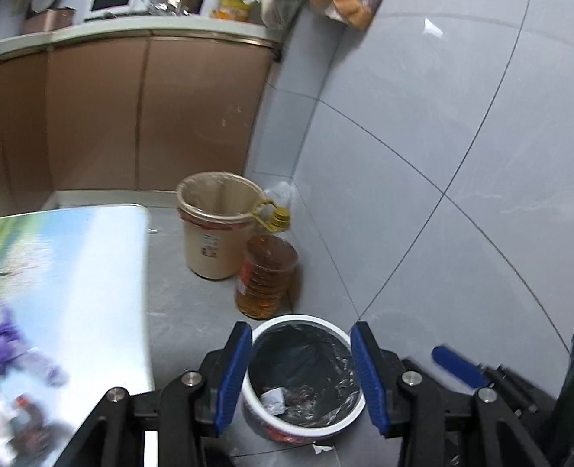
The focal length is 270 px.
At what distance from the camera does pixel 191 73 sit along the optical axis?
778 mm

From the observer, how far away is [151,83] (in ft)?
2.481

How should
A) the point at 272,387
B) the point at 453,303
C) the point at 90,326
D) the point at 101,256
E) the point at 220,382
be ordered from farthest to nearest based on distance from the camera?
1. the point at 272,387
2. the point at 453,303
3. the point at 101,256
4. the point at 90,326
5. the point at 220,382

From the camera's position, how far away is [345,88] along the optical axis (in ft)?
2.031

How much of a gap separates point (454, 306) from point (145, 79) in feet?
3.538

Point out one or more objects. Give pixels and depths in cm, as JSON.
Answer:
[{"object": "desk", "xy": [90, 290], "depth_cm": 22.7}, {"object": "beige lined bucket", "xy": [214, 235], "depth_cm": 72.9}, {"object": "oil bottle", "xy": [266, 276], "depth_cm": 69.0}]

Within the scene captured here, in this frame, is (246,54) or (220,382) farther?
(246,54)

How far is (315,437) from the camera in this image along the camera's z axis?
33.2 cm

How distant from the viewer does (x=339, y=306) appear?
0.587m

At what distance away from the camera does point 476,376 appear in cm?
14.7

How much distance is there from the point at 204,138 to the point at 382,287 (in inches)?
33.20

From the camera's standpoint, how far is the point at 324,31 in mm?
629

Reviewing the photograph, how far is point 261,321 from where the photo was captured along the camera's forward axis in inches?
31.32

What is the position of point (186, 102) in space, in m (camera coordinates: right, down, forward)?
(-0.371, -0.484, 0.845)

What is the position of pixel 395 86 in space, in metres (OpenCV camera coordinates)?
(0.206, -0.296, 0.437)

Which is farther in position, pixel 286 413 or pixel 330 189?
pixel 330 189

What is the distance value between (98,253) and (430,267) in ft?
1.486

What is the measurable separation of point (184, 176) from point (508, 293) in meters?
1.102
